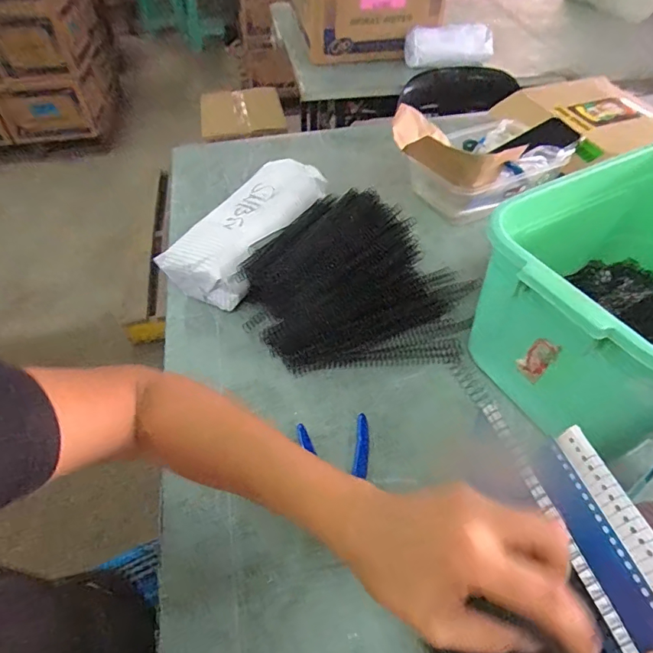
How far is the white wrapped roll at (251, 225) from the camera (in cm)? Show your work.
Opposite edges: (183, 293), (322, 174)
Actual size ≈ 26.2 cm
Size in the image = sqrt((322 - 183)^2 + (293 - 174)^2) = 183 px
Focal length ≈ 450 px
Depth = focal length * actual size / size in the image = 450 * 26.2 / 183 = 64.4 cm
